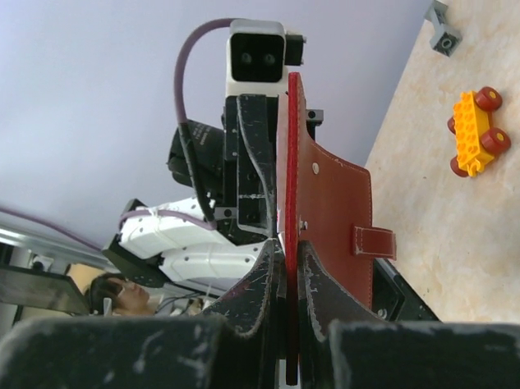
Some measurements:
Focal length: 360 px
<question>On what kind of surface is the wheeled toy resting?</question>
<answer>A light beige, mottled surface.</answer>
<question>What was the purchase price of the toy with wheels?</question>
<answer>The photo cannot show that.</answer>
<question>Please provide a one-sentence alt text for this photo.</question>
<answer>A robotic gripper holds a reddish-brown item with a strap beside a pale surface with toy pieces on it.</answer>
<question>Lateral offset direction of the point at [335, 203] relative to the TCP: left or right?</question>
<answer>right</answer>
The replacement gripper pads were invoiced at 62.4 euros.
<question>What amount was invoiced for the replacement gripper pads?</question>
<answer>The replacement gripper pads were invoiced at 62.4 euros.</answer>
